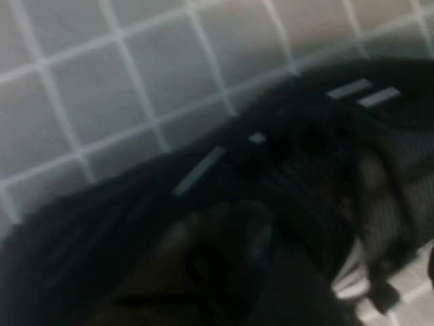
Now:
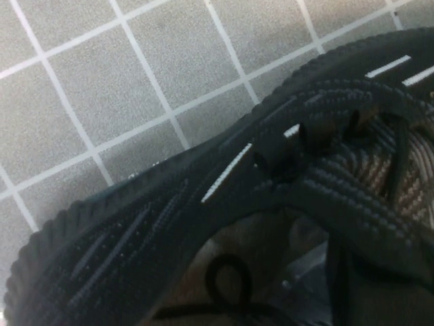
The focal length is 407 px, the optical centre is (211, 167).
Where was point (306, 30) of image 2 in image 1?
[284, 52]
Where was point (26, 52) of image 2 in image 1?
[26, 59]
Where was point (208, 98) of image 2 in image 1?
[190, 109]
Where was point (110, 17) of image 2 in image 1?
[107, 32]
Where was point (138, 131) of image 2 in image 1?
[123, 136]
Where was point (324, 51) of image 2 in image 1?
[296, 73]
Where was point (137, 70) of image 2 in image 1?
[126, 80]
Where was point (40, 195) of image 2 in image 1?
[26, 191]
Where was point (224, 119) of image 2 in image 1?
[204, 129]
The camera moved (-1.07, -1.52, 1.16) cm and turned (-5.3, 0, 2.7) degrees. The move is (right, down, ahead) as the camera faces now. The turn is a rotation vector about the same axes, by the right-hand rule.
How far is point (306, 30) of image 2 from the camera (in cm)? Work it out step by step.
In image 1: (284, 52)
Lens distortion: small
With the camera's turn undone = (284, 52) rotated by (5.3, 0, -2.7) degrees = (280, 7)
Shift in x = 280 − 306 = -26 px
Pixels from centre = 280 − 211 = 69 px
Depth = (focal length × move right − pixels from centre × move ahead) / shift = (407 × (-1.07) − 69 × 1.16) / (-26) = (-435.49 − 80.04) / (-26) = -515.53 / (-26) = 19.8 cm
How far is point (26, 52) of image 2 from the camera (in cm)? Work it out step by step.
In image 1: (26, 59)
Lens distortion: small
With the camera's turn undone = (26, 59) rotated by (5.3, 0, -2.7) degrees = (15, 27)
Shift in y = 27 − 52 = -25 px
Pixels from centre = 27 − 167 = -140 px
Depth = (focal length × move down − pixels from centre × move ahead) / shift = (407 × (-1.52) − (-140) × 1.16) / (-25) = (-618.64 − (-162.4)) / (-25) = -456.24 / (-25) = 18.2 cm
